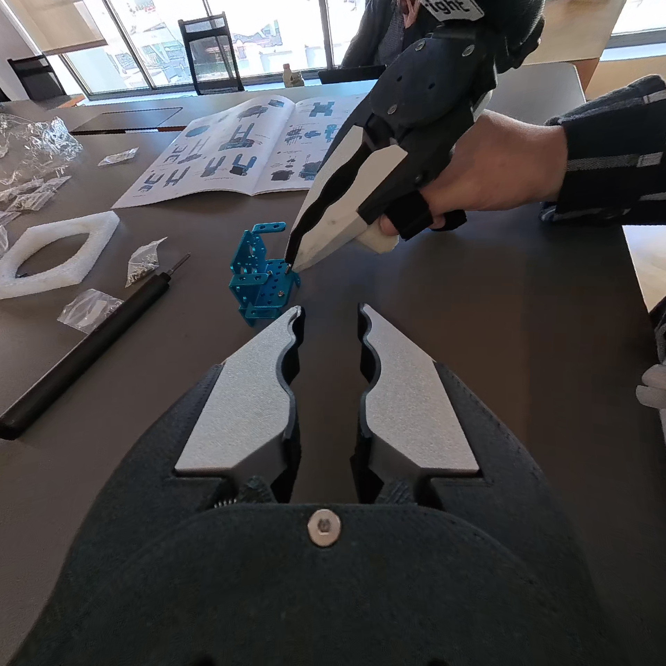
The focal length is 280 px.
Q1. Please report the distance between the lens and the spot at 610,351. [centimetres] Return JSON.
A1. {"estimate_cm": 16.6}

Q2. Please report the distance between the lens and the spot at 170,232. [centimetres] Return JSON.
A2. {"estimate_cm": 31.9}

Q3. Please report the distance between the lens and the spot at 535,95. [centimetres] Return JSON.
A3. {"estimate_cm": 36.7}

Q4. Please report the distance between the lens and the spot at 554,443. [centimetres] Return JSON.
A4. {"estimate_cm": 14.4}

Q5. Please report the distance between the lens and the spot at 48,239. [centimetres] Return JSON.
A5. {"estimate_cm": 34.5}

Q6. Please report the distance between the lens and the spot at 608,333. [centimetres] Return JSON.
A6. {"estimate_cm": 17.2}

